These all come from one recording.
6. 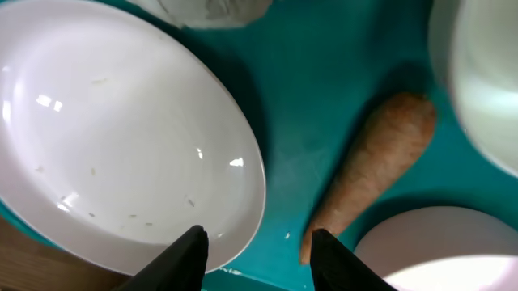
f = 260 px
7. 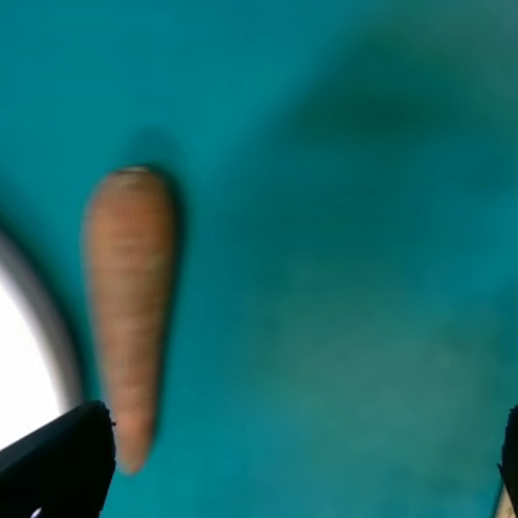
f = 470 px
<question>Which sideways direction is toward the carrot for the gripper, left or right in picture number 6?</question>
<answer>Right</answer>
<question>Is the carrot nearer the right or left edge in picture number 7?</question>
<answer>Left</answer>
